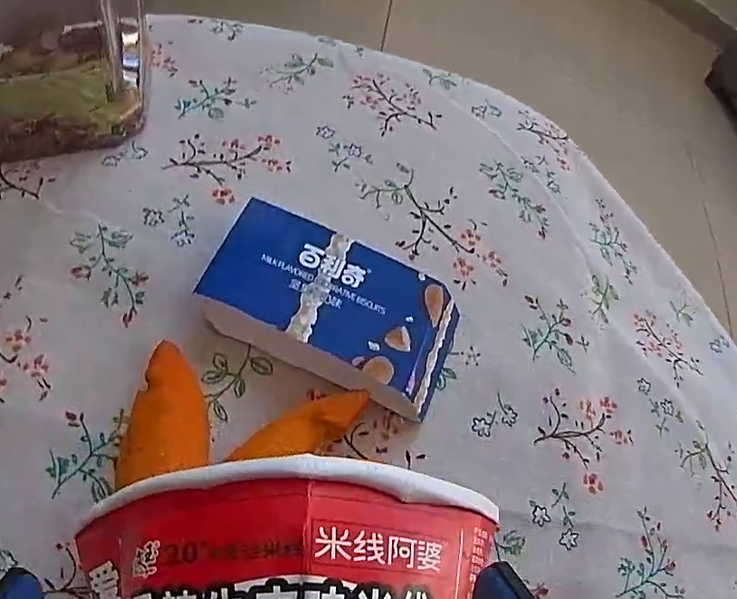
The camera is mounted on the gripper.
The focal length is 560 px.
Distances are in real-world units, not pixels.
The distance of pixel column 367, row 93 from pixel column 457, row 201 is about 3.4 inches.
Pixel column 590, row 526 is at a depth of 8.7 inches.
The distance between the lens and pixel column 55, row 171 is 9.5 inches.
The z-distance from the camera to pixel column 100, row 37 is 8.5 inches.
